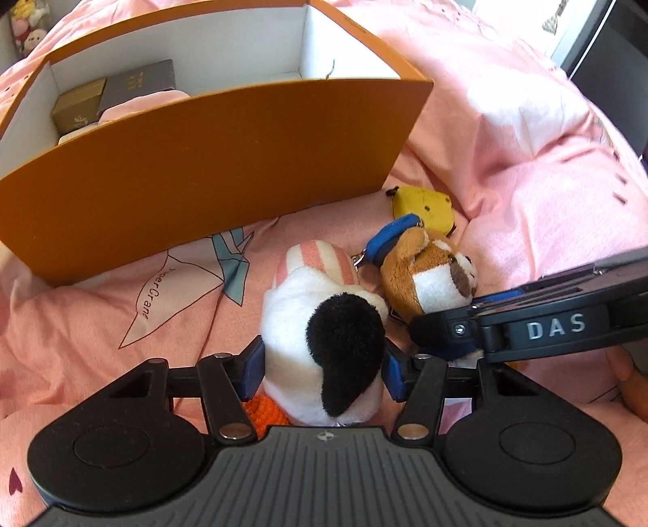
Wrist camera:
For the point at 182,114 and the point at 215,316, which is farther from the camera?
The point at 215,316 is deeper.
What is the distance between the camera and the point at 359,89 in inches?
Estimated at 5.6 inches.
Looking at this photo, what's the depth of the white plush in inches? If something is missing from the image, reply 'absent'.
Close to 4.6 inches.
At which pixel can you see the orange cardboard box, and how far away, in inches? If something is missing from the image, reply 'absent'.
210,162, 5.8 inches
